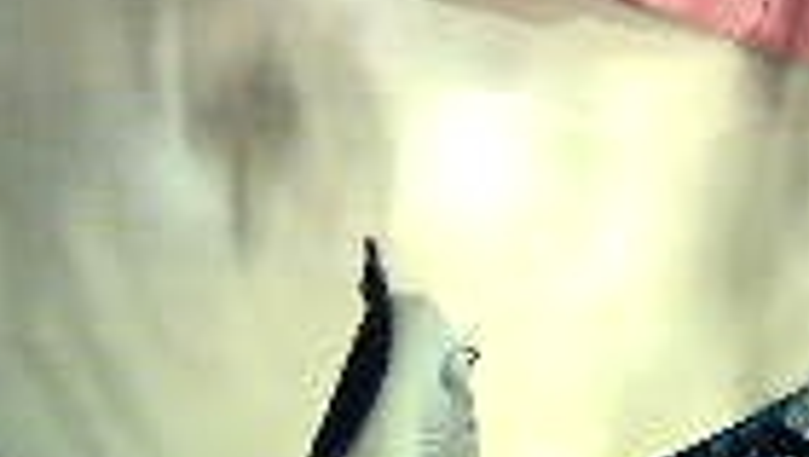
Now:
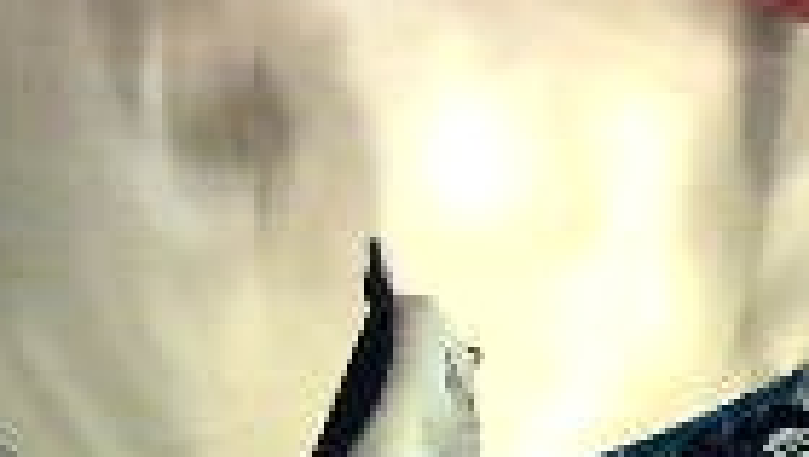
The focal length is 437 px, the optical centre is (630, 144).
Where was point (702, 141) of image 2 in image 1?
[684, 209]
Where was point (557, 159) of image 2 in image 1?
[534, 245]
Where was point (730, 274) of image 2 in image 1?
[716, 326]
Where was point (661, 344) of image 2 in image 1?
[646, 395]
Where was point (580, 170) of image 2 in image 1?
[558, 253]
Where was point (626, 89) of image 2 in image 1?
[603, 171]
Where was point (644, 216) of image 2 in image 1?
[625, 286]
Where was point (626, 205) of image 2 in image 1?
[606, 278]
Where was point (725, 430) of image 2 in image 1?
out of view
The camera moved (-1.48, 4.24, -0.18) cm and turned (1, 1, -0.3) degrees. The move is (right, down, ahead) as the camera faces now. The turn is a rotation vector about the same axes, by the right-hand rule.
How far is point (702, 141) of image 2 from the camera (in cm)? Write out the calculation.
Match in image 1: (684, 209)
Lens distortion: small
Without the rotation = (684, 209) rotated by (-1, -1, 0.3) degrees = (676, 217)
Shift in y = 217 − 141 = 76 px
Pixels from centre = 217 − 144 = 73 px
Depth = (focal length × move down − pixels from centre × move ahead) / shift = (437 × 4.24 − 73 × (-0.18)) / 76 = (1852.88 − (-13.14)) / 76 = 1866.02 / 76 = 24.6 cm
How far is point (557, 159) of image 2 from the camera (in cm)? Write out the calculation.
Match in image 1: (534, 245)
Lens distortion: small
Without the rotation = (534, 245) rotated by (-1, -1, 0.3) degrees = (525, 253)
Shift in y = 253 − 159 = 94 px
Pixels from centre = 253 − 144 = 109 px
Depth = (focal length × move down − pixels from centre × move ahead) / shift = (437 × 4.24 − 109 × (-0.18)) / 94 = (1852.88 − (-19.62)) / 94 = 1872.5 / 94 = 19.9 cm
